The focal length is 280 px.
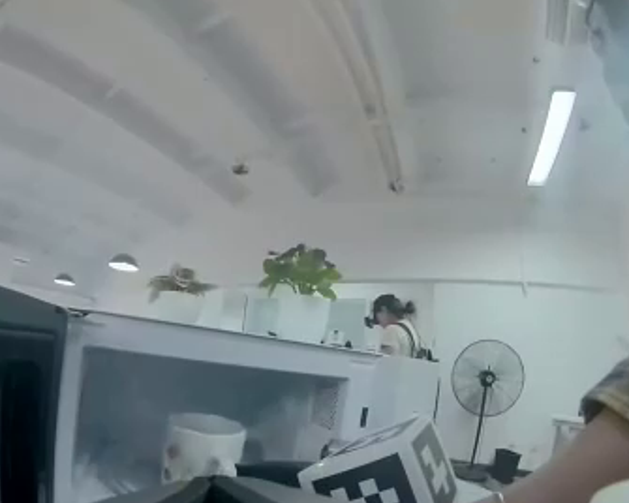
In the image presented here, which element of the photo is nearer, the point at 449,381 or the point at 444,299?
the point at 449,381

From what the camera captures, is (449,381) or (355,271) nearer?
(449,381)

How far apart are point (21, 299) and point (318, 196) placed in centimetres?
450.7

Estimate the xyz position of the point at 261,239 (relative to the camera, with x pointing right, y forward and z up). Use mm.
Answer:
(-817, 4598, 210)

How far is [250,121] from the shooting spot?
3222 millimetres

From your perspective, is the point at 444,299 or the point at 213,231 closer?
the point at 444,299

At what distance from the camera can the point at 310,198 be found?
4.601 metres

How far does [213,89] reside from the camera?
2.834 meters

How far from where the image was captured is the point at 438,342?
3363mm

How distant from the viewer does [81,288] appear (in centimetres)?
425.8

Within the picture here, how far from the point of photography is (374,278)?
12.606 ft

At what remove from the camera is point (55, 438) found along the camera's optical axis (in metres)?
0.120

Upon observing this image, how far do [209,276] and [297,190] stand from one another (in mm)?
2038

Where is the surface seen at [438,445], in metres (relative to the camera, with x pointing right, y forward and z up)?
(0.090, 0.162, -0.117)

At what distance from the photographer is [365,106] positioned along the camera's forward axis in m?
2.849

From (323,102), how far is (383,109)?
596 mm

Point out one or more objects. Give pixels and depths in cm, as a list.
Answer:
- cup [205, 445]: 22.8 cm

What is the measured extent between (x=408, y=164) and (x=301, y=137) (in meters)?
1.284
